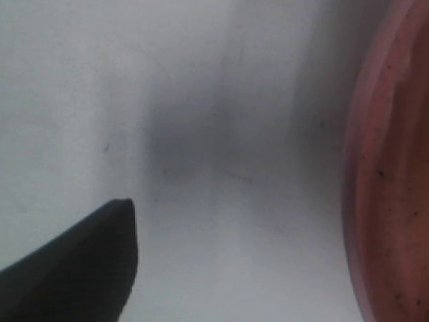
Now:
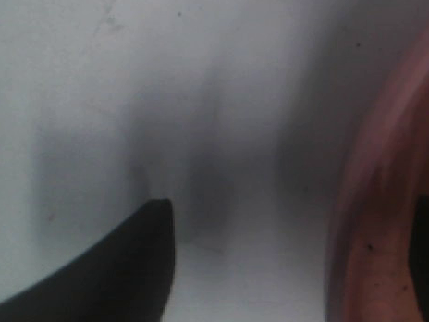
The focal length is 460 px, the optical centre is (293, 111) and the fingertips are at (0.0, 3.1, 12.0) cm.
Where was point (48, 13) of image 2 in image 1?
out of view
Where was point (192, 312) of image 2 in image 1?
[227, 237]
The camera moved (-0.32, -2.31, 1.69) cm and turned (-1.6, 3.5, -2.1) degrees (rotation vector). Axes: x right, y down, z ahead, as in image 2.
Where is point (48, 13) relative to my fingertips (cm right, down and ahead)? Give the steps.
Match in image 1: out of view, so can't triangulate
Estimated depth ≈ 11.1 cm
Right of the camera = (x - centre x) × depth / focal length = (48 - 293) × 11.1 / 460 = -5.9 cm
Down from the camera = (y - centre y) × depth / focal length = (13 - 111) × 11.1 / 460 = -2.4 cm
Offset = (right, down, depth) - fingertips = (-5.9, -2.4, 11.1) - (0.0, 3.1, 12.0) = (-5.9, -5.5, -0.9) cm
If I closed now, would that point be between the fingertips? no
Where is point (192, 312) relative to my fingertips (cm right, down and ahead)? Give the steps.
Match in image 1: (227, 237)
Lens distortion: small
With the camera's turn undone = (227, 237) rotated by (1.6, -3.5, 2.1) degrees = (194, 222)
Parallax in y = 222 - 312 = -90 px
Pixels from centre = 222 - 111 = 111 px
Depth = (focal length × move down - pixels from centre × move ahead) / parallax = (460 × (-2.31) - 111 × 1.69) / (-90) = (-1062.6 - 187.59) / (-90) = -1250.19 / (-90) = 13.9 cm
Right of the camera = (x - centre x) × depth / focal length = (192 - 293) × 13.9 / 460 = -3.1 cm
Down from the camera = (y - centre y) × depth / focal length = (312 - 111) × 13.9 / 460 = 6.1 cm
Offset = (right, down, depth) - fingertips = (-3.1, 6.1, 13.9) - (0.0, 3.1, 12.0) = (-3.1, 3.0, 1.9) cm
If I closed now, would that point be between the fingertips? no
